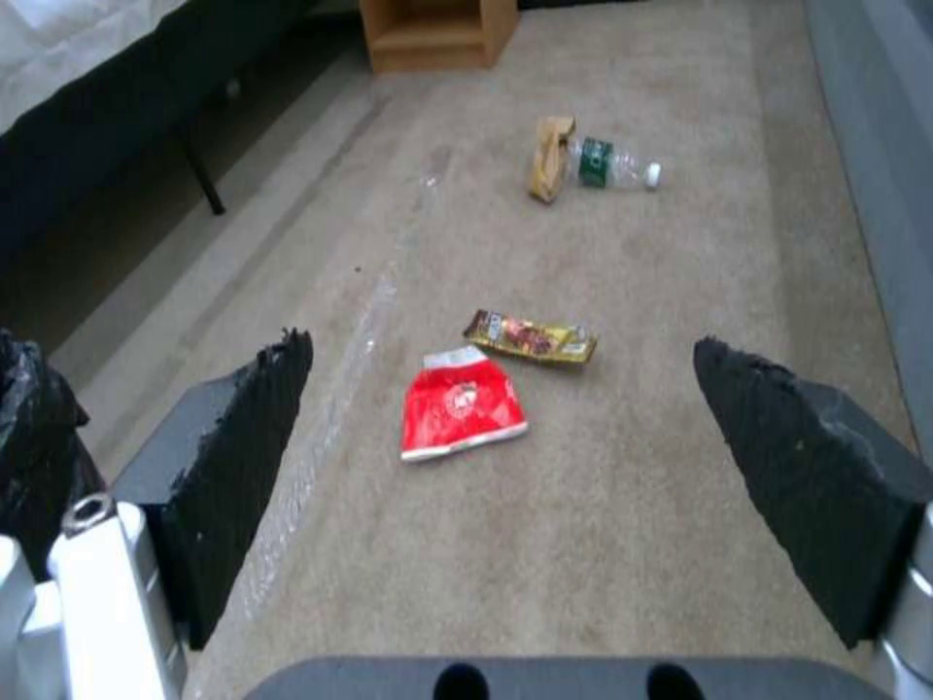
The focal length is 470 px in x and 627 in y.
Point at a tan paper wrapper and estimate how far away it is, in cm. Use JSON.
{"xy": [550, 157], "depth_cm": 94.2}
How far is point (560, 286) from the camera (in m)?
0.790
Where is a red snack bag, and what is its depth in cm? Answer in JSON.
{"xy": [461, 403], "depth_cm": 63.1}
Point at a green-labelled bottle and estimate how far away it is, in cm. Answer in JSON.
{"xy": [612, 165], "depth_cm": 90.3}
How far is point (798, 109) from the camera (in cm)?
98.4
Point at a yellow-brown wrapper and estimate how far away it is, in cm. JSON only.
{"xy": [530, 336], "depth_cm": 71.2}
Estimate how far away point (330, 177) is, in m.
1.155
